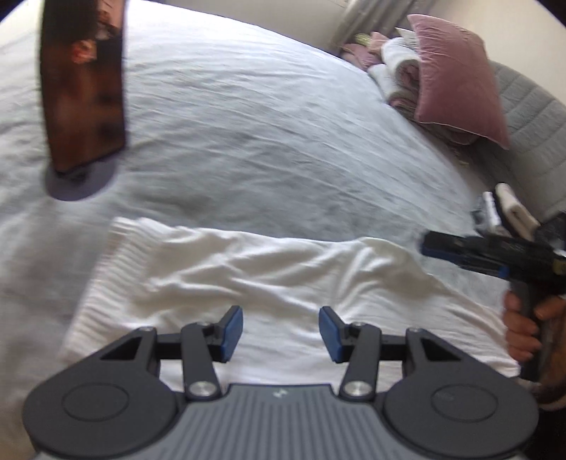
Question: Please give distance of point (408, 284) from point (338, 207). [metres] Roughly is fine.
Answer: 0.13

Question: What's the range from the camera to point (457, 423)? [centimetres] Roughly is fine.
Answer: 4

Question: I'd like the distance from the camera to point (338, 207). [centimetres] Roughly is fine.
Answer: 32

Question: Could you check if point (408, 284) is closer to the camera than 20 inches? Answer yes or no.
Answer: yes

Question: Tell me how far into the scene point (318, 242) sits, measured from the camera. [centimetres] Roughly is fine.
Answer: 26

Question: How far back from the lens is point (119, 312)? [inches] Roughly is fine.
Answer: 6

